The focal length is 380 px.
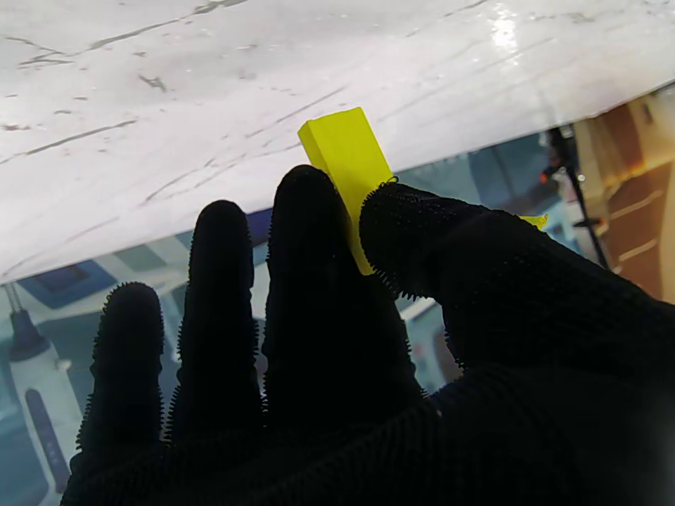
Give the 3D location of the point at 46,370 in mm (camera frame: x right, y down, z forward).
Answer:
(-341, 137, 429)

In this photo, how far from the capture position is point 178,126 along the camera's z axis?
0.506 ft

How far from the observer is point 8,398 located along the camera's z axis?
404 millimetres

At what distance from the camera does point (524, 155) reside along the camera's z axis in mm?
949

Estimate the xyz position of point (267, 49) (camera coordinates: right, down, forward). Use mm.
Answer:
(-23, -67, 125)

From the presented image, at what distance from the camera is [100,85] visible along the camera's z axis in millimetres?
111

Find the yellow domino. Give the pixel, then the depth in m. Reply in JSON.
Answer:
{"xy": [343, 152], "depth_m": 0.111}

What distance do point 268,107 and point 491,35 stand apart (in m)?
0.107

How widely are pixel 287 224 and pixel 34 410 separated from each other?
489 millimetres

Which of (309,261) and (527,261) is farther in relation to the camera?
(309,261)

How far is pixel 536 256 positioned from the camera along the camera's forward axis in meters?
0.065

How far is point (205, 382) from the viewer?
109 millimetres

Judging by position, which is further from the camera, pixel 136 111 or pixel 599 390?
pixel 136 111

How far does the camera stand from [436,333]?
2.500 feet

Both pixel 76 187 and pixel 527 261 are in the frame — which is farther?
pixel 76 187

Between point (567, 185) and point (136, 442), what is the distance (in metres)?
1.156

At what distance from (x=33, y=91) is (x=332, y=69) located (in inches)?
4.01

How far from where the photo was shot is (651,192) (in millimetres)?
1319
